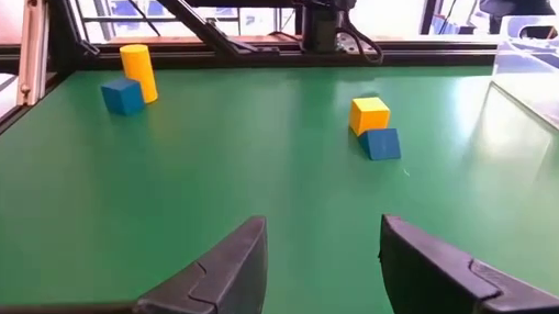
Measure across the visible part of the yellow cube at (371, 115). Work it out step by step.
True size ≈ 3.9 cm
Edge pixels: (350, 117), (389, 114)
Size in pixels = √((389 - 350)² + (117 - 114)²) = 39 px
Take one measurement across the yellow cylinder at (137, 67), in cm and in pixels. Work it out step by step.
True size ≈ 6.5 cm
Edge pixels: (132, 44), (145, 103)
Size in pixels = √((145 - 132)² + (103 - 44)²) = 60 px
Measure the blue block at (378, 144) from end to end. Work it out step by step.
True size ≈ 3.4 cm
Edge pixels: (361, 146), (398, 143)
Size in pixels = √((398 - 361)² + (146 - 143)²) = 37 px
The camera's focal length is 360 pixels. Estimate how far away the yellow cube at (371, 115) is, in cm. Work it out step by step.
Distance from the camera = focal length · true size / size in pixels = 360 · 3.9 / 39 = 36.0 cm
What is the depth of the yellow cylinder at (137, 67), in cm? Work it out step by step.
Distance from the camera = focal length · true size / size in pixels = 360 · 6.5 / 60 = 39.0 cm
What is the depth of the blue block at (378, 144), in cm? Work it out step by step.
Distance from the camera = focal length · true size / size in pixels = 360 · 3.4 / 37 = 33.1 cm
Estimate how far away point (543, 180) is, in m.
0.305
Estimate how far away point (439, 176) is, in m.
0.307
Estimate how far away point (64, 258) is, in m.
0.223
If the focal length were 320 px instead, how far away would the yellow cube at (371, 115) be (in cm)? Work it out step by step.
Distance from the camera = focal length · true size / size in pixels = 320 · 3.9 / 39 = 32.0 cm
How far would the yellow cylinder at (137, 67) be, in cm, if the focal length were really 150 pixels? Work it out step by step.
Distance from the camera = focal length · true size / size in pixels = 150 · 6.5 / 60 = 16.2 cm
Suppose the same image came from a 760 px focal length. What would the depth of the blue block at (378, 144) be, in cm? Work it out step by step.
Distance from the camera = focal length · true size / size in pixels = 760 · 3.4 / 37 = 69.8 cm
